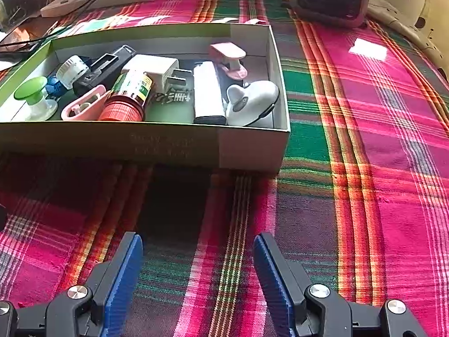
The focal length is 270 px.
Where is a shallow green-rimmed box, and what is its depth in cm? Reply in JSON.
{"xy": [173, 144], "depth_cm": 15.6}
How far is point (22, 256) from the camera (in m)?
0.137
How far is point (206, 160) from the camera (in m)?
0.163
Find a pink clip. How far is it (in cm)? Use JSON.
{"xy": [72, 112], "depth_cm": 19.4}
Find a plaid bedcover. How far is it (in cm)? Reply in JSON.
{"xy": [390, 198], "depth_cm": 14.4}
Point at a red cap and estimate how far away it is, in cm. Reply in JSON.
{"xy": [117, 110], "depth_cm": 16.3}
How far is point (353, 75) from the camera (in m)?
0.234
